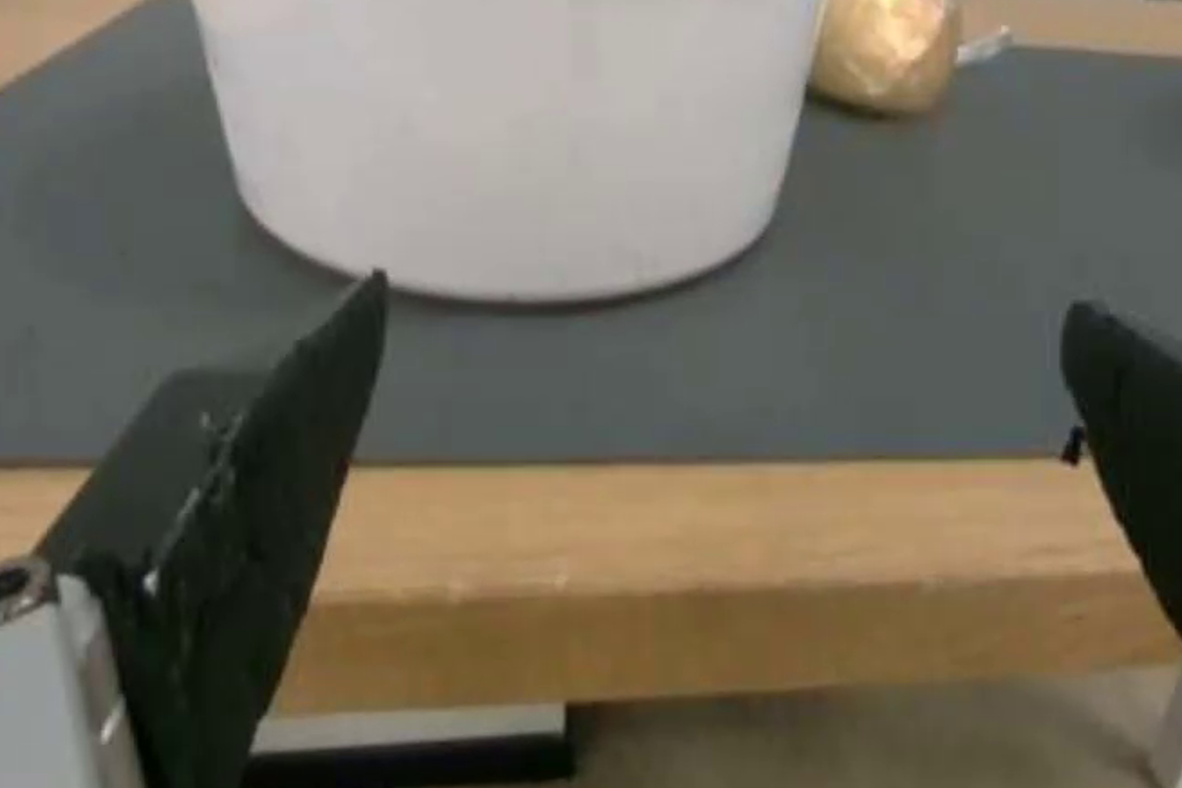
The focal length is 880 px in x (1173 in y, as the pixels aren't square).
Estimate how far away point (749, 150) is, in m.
0.280
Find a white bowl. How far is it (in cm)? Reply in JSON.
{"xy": [506, 33], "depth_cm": 22.5}
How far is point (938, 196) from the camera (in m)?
0.377
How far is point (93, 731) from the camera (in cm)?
6.9
